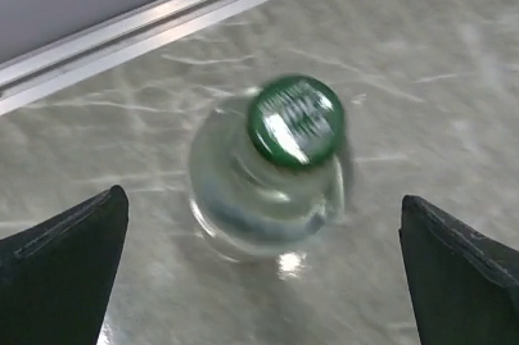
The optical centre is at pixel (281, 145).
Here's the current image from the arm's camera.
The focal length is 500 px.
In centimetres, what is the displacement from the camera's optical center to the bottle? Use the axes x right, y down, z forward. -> [-0.3, 0.4, 13.3]
